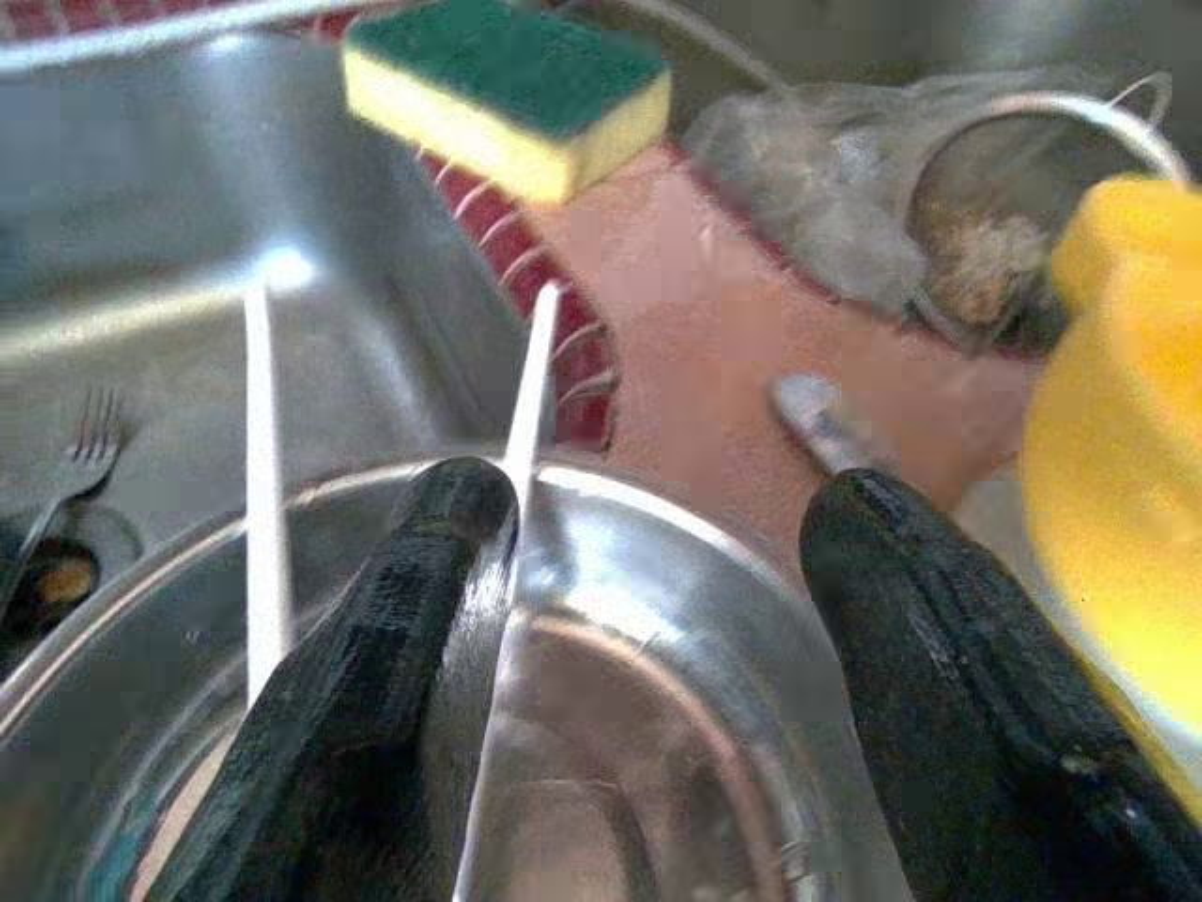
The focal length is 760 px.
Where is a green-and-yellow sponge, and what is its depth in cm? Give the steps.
Location: (536, 102)
Opposite edges: (344, 48), (652, 141)
Apparent span = sqrt((652 - 344)**2 + (141 - 48)**2) = 322 px
Physical span ~ 10.7 cm
Depth = focal length * physical span / apparent span = 760 * 10.7 / 322 = 25.3 cm
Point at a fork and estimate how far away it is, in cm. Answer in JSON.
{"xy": [85, 465], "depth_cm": 36.4}
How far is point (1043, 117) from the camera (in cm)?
45.3
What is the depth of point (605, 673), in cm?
14.6
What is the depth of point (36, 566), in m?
0.339
